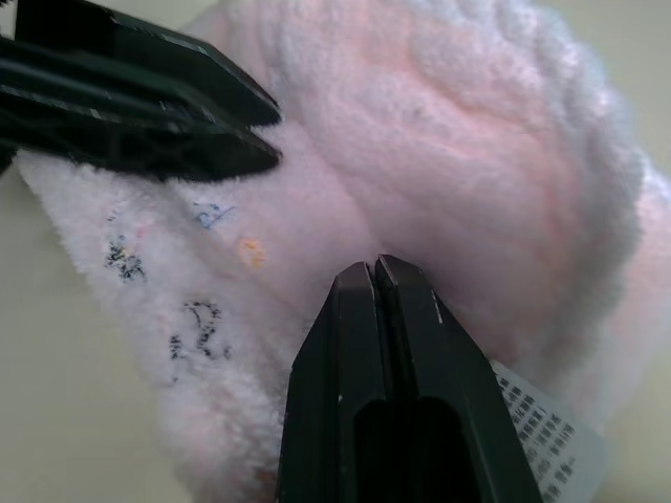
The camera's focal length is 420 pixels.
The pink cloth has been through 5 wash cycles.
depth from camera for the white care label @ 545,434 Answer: The camera is 2.8 in from the white care label @ 545,434.
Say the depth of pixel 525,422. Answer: Estimated at 2.8 in.
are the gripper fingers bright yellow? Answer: No, they're black.
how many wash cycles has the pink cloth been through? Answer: 5 wash cycles
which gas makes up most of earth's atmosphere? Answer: Nitrogen
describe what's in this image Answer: Dark gripper fingers are over a crumpled, fluffy pale pink cloth with small stitched-looking markings and a printed tag, lying on a plain light surface.
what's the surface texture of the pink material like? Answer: It looks soft and fluffy, like terry cloth or plush.
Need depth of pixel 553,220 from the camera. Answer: Somewhere near 3.0 in.
